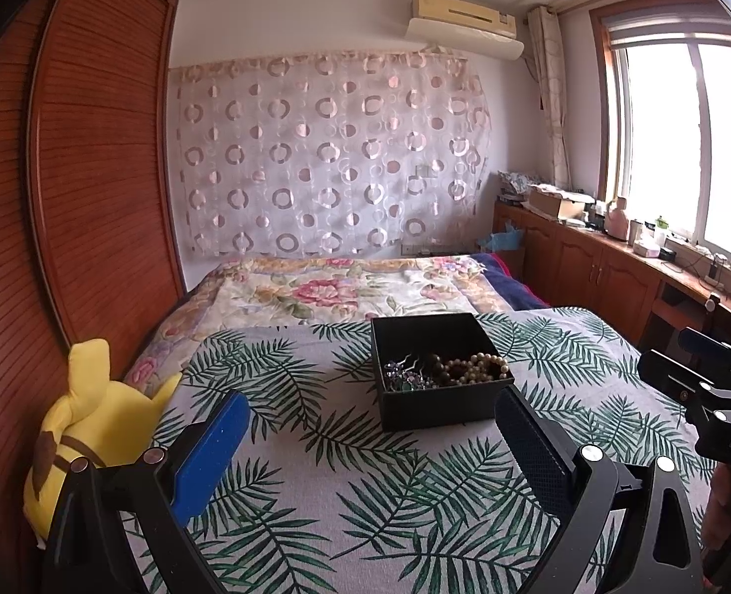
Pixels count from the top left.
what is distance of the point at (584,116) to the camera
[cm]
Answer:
about 146.2 cm
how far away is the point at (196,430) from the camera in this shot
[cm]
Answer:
about 7.9 cm
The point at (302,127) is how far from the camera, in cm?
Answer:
about 182.4 cm
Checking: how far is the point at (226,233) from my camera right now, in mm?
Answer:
about 2050 mm
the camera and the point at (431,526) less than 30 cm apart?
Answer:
yes
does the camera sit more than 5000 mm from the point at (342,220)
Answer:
no
